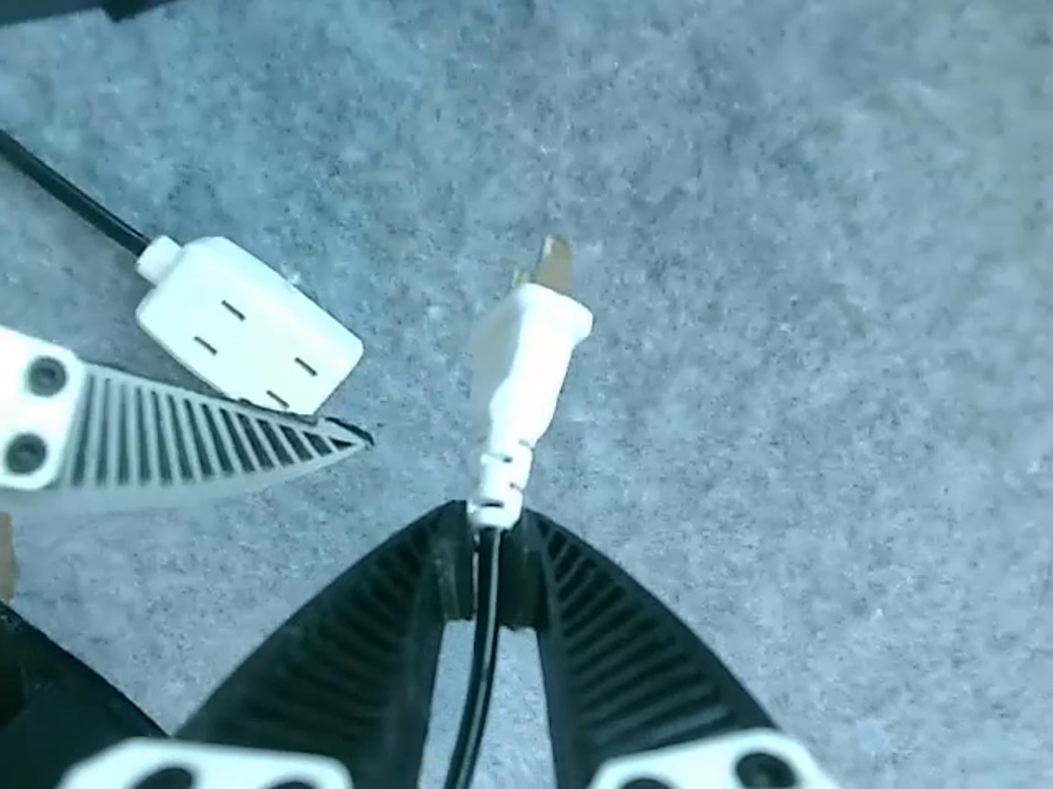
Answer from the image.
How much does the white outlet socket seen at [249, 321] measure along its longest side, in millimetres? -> around 58 millimetres
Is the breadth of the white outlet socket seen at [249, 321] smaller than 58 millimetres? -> yes
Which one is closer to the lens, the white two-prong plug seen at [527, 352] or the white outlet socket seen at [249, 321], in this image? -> The closer one is the white two-prong plug.
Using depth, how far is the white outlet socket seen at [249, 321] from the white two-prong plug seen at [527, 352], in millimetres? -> I get 96 millimetres.
